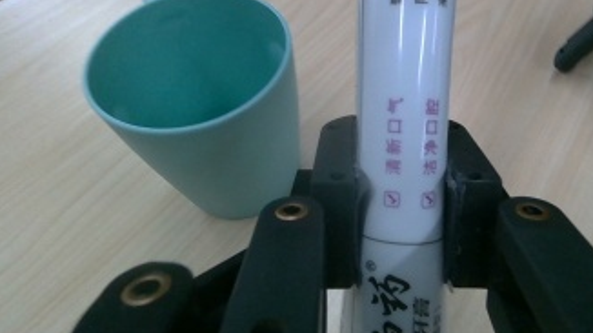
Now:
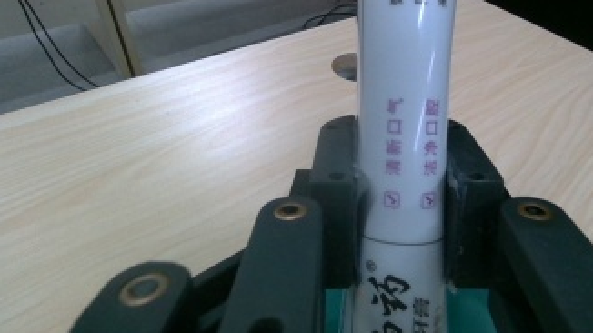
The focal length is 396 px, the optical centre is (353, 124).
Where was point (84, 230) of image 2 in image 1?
[11, 115]
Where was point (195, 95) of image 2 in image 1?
out of view
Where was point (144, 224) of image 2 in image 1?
[61, 99]
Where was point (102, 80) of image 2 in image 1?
out of view
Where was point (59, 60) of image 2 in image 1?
out of view
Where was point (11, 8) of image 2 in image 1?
out of view
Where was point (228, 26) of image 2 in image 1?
out of view
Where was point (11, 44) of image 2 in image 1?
out of view
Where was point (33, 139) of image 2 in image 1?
out of view
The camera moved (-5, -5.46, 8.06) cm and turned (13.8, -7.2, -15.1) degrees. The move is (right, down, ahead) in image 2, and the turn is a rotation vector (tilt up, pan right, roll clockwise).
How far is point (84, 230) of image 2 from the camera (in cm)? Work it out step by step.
Match in image 1: (11, 115)
Lens distortion: small
Without the rotation = (11, 115) rotated by (-13.8, 7.2, 15.1) degrees = (91, 132)
Disparity in y = 132 − 230 = -98 px
Pixels from centre = 132 − 124 = 8 px
Depth = (focal length × move down − pixels from centre × move ahead) ÷ disparity = (396 × (-5.46) − 8 × 8.06) ÷ (-98) = (-2162.16 − 64.48) ÷ (-98) = -2226.64 ÷ (-98) = 22.7 cm
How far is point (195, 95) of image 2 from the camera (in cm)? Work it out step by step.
Match in image 1: out of view, so can't triangulate
Depth by eye ≈ 32.2 cm
